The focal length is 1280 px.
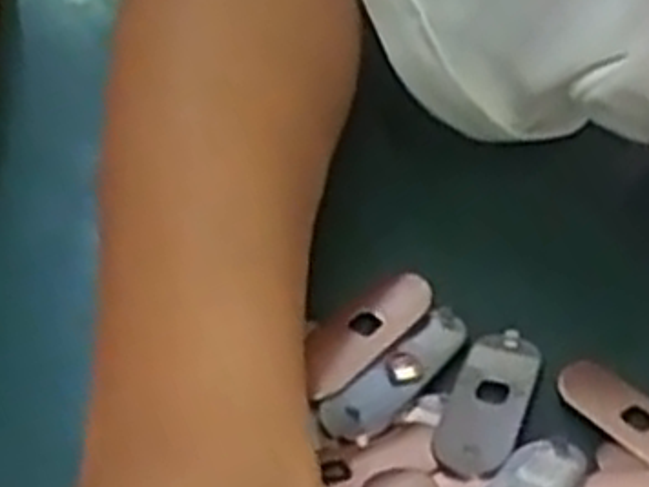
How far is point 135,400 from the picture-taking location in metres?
0.25

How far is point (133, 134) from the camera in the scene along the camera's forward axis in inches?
12.13

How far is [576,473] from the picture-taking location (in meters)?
0.29

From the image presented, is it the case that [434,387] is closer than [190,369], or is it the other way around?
[190,369]

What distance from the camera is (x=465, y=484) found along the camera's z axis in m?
0.29

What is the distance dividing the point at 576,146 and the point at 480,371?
9.4 cm

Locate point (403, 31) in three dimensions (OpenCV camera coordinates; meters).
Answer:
(0.022, -0.058, 0.356)

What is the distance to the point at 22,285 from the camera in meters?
0.36

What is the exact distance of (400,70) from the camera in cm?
36.4

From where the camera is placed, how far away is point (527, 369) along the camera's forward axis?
324 millimetres

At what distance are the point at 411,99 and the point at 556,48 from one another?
4.8cm

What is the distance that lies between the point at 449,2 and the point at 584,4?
3.6 centimetres

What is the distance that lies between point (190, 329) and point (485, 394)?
0.10m

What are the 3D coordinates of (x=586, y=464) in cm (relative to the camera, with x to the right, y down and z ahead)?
(5.9, 5.0, 29.1)

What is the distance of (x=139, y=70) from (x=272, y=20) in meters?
0.04

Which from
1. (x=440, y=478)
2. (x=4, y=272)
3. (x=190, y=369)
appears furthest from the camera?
(x=4, y=272)

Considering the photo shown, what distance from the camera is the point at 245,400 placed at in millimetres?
241

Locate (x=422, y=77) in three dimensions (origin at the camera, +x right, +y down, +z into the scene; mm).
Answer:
(27, -47, 362)

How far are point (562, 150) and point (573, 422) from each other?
0.11m

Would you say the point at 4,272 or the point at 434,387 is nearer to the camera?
the point at 434,387

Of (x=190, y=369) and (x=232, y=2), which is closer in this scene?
(x=190, y=369)

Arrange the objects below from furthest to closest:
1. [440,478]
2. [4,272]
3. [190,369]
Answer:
[4,272] → [440,478] → [190,369]

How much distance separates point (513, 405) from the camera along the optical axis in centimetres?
31.5
